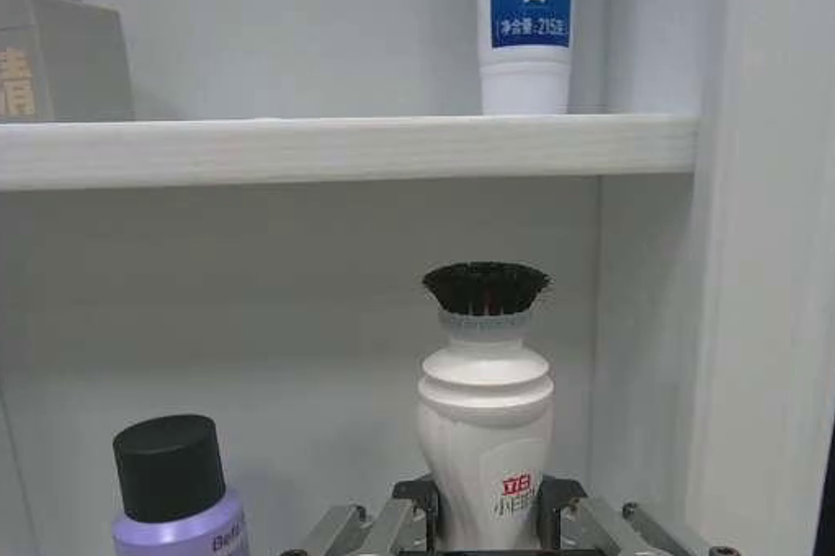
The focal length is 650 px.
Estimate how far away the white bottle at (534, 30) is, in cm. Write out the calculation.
Physical size: about 3.2 cm
Opposite edges: (479, 30), (572, 30)
Size in pixels = 572 - 479 = 93 px
Depth = focal length * physical size / size in pixels = 650 * 3.2 / 93 = 22.4 cm
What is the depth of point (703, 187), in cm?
18.7
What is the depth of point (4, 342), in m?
0.264
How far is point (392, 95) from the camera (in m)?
0.252
